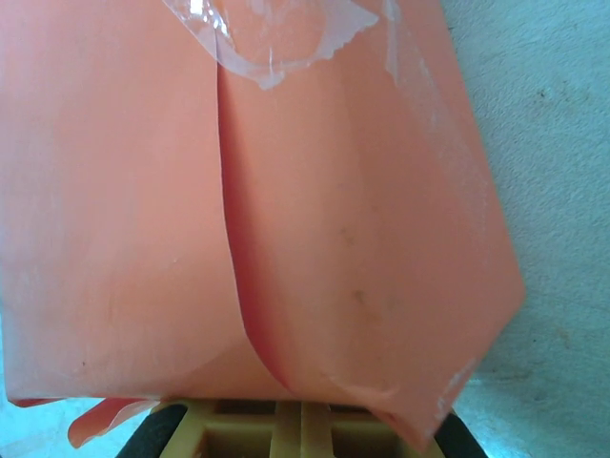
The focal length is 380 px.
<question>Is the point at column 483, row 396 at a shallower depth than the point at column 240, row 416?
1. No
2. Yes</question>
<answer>1. No</answer>
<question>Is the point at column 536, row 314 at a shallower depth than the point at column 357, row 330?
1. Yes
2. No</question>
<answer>2. No</answer>
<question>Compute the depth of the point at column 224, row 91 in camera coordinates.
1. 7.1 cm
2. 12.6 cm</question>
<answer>1. 7.1 cm</answer>
